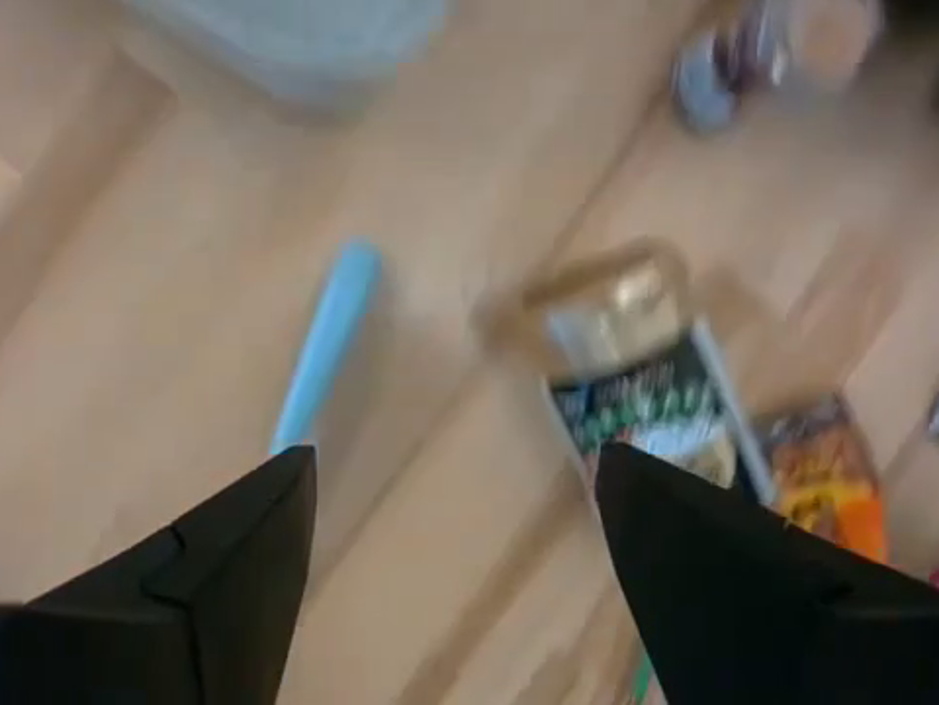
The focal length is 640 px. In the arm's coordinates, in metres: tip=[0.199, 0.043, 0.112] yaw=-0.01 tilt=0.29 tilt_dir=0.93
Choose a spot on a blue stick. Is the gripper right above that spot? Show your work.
Blue stick: at (323, 341)
Spot straight below the gripper: (372, 370)
Offset right in the image: about -0.018 m
Offset up in the image: about 0.012 m
Image right, in the arm's axes = (cos(yaw), sin(yaw)) = (cos(-0.01), sin(-0.01)) = (1.000, -0.010)
Image up, in the arm's axes = (-sin(yaw), cos(yaw)) = (0.010, 1.000)
Move = offset right * image right + offset up * image up = -0.018 * (1.000, -0.010) + 0.012 * (0.010, 1.000) = (-0.018, 0.012) m
Goal = tip + move = (0.199, 0.043) + (-0.018, 0.012) = (0.181, 0.055) m
Length of the move = sqrt((-0.018)^2 + 0.012^2) = 0.022 m
Lined up (within 0.02 m)? 0.022 >= 0.02, so no
